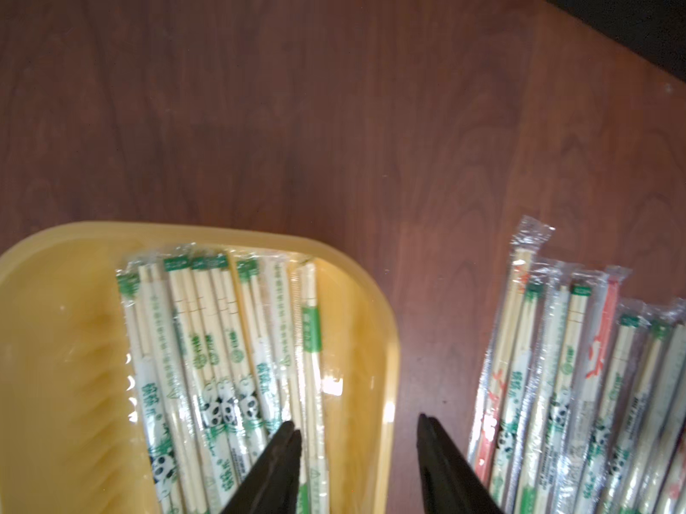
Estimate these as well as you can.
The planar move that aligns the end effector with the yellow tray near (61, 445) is 0.156 metres to the left and 0.058 metres down.
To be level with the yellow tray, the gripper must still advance 0.029 metres.
